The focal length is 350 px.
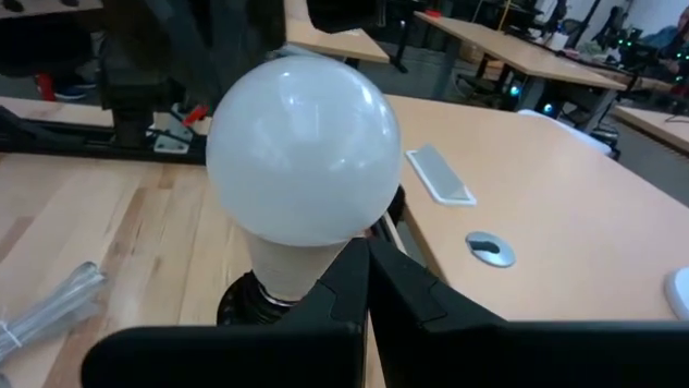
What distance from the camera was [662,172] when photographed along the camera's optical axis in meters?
2.90

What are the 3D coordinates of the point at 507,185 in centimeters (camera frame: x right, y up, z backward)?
(33.3, 1.7, -72.0)

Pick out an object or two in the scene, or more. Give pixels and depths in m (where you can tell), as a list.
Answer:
- lightbulb (302, 148): 0.087 m
- socket (242, 303)
- phone (440, 174): 0.672 m

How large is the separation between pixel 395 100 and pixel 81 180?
0.79 meters

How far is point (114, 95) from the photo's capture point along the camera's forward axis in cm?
48.6

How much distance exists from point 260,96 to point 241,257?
37.1 centimetres

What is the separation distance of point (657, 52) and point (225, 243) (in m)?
3.37

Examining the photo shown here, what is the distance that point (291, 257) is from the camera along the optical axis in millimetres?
112

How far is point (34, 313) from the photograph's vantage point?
11.63 inches

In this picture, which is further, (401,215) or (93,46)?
(401,215)

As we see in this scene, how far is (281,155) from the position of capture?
8.7cm

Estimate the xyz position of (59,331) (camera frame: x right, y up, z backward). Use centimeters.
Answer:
(-25.4, -12.3, -31.0)

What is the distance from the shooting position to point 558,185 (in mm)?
772

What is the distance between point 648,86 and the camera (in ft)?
8.45

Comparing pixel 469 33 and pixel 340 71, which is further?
pixel 469 33

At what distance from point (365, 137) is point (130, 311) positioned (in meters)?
0.36

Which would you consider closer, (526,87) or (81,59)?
(81,59)

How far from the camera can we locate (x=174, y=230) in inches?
17.51
